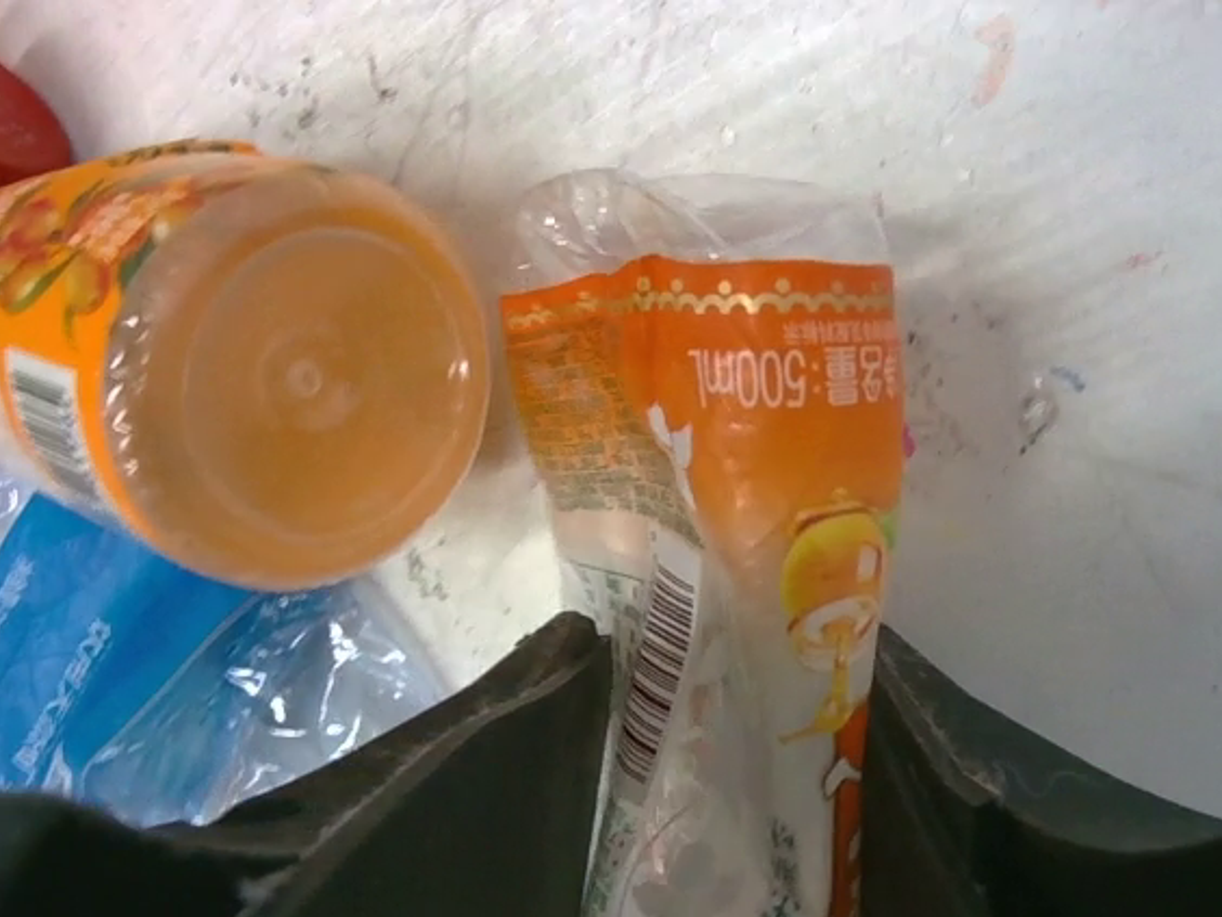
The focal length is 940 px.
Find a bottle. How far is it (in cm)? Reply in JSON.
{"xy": [193, 315], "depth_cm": 11.8}
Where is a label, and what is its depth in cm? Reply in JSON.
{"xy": [20, 261], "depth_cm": 12.5}
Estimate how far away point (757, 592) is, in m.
0.105
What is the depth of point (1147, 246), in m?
0.129
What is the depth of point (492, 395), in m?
0.174
